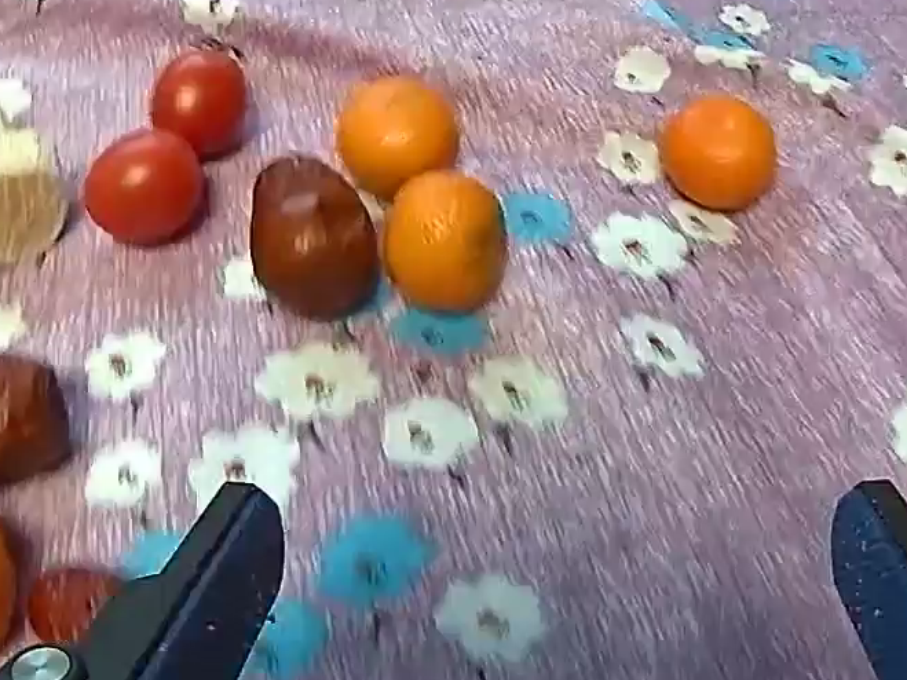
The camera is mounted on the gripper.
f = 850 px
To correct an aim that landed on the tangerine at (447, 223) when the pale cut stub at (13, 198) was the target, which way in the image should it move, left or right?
Left.

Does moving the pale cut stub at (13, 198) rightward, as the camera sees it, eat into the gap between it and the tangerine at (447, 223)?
Yes.

